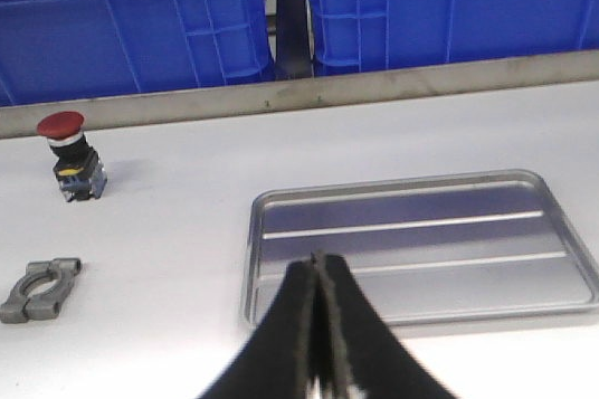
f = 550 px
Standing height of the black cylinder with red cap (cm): 7.6
